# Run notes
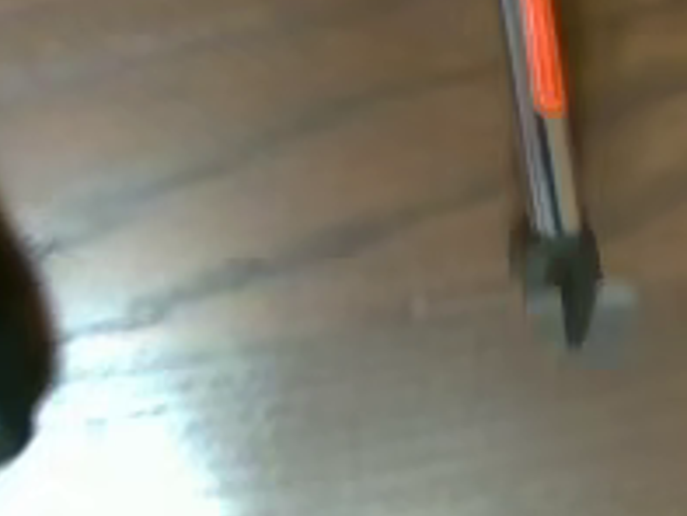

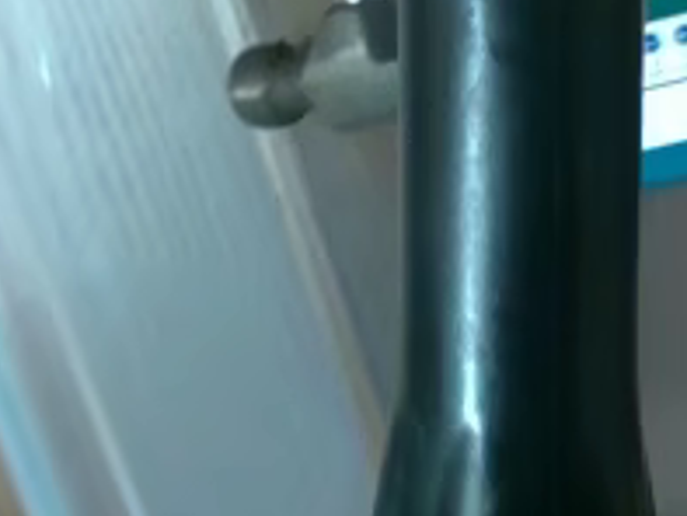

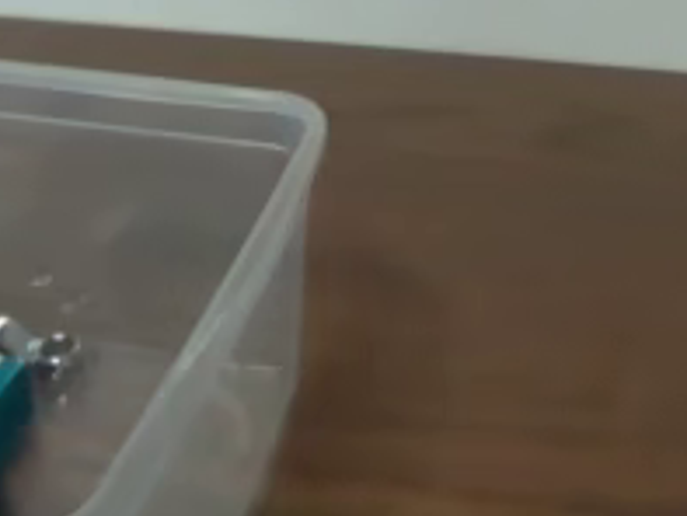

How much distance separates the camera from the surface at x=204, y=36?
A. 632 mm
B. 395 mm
A. 632 mm
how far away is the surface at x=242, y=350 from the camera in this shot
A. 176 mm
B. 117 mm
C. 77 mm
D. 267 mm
D. 267 mm
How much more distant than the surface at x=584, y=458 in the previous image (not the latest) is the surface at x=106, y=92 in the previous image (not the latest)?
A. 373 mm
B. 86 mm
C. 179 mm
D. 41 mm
C. 179 mm
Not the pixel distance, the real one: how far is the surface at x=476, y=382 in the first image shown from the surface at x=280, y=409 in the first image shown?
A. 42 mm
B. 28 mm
A. 42 mm
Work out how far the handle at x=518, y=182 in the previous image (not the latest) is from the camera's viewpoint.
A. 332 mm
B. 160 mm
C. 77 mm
C. 77 mm
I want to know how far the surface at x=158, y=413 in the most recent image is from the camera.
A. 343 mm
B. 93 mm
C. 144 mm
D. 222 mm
D. 222 mm
